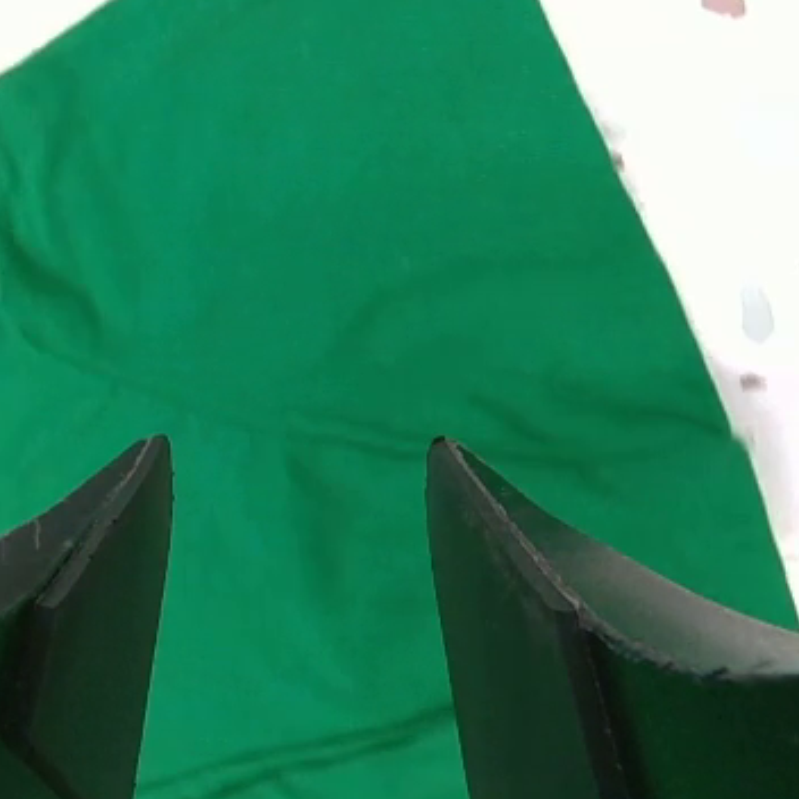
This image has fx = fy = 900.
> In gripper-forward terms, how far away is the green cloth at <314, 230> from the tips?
approximately 10.4 cm
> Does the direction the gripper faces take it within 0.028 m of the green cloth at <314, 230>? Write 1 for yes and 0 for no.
0
